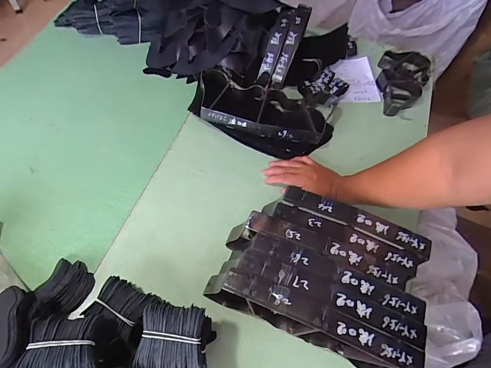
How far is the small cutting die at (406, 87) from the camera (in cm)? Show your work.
Edge pixels: (391, 50), (391, 116)
True size: about 16.5 cm
Size in the image = 116 - 50 = 66 px
Focal length: about 290 px
Depth = focal length * true size / size in the image = 290 * 16.5 / 66 = 72.5 cm
